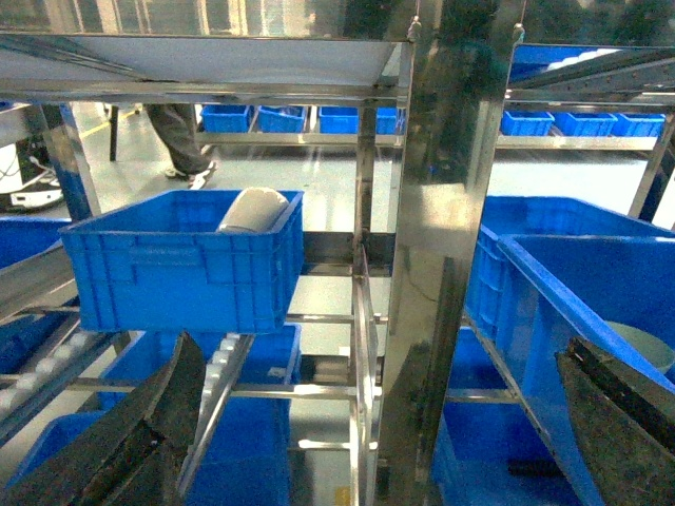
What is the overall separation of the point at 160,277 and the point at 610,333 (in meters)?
0.55

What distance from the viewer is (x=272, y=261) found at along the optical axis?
0.62 m

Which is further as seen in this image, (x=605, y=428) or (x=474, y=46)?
(x=474, y=46)

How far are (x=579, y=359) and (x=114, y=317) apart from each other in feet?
2.20

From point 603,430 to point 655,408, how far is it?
1.6cm

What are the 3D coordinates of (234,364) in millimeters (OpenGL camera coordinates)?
(-170, -150, -639)

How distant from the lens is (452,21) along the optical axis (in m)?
0.15

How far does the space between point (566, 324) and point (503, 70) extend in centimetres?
32.7

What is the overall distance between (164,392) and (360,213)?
0.91 meters

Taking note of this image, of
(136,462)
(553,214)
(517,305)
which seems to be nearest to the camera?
(136,462)

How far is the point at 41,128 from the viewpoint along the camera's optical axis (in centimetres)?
80.9

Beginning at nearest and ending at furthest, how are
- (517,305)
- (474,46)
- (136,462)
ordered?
(136,462) → (474,46) → (517,305)

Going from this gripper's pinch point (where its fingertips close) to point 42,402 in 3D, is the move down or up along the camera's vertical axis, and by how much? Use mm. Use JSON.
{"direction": "down", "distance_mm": 159}

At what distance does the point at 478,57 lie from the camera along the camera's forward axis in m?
0.15

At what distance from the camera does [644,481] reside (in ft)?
0.25

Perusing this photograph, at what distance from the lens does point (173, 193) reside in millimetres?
939

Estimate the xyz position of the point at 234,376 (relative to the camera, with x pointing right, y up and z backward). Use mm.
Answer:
(-165, -164, -623)

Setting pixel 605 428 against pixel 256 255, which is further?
pixel 256 255

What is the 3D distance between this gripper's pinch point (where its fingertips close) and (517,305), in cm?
48.3

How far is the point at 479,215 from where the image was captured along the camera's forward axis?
0.603 ft

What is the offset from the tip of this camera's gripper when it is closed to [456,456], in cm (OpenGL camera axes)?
(22.8, -40.2, -83.8)

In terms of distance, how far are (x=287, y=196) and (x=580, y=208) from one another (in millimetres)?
642

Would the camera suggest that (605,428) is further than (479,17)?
No

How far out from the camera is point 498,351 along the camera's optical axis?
599 mm

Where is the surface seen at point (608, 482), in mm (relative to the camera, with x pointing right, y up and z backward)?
(52, -44, -86)

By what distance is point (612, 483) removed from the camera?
0.09 m

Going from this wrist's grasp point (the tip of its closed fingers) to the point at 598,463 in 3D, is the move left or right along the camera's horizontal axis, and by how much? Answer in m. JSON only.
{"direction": "right", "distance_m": 0.043}
